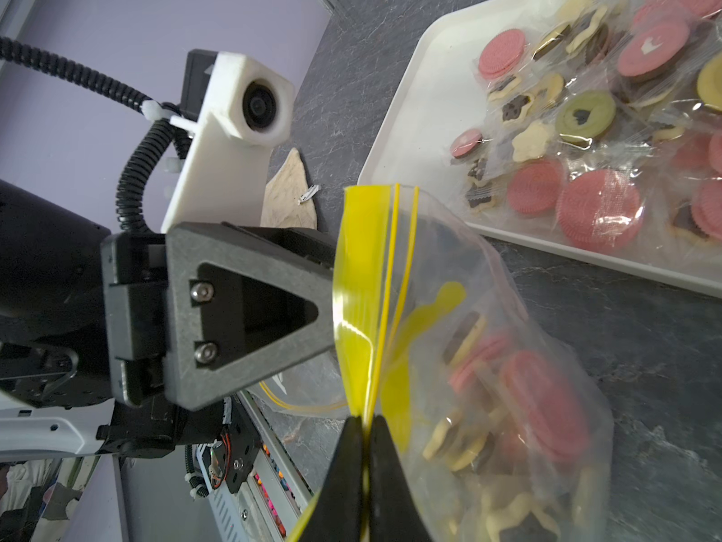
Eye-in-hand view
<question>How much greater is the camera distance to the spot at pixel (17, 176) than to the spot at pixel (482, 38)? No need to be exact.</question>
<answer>Around 5 inches</answer>
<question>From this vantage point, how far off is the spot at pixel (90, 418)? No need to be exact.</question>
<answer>Around 12 inches</answer>
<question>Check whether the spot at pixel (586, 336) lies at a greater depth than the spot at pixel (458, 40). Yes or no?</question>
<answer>No</answer>
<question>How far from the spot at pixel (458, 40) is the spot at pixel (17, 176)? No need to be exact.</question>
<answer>Around 26 inches</answer>
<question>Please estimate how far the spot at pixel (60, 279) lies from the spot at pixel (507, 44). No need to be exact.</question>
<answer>Around 15 inches</answer>
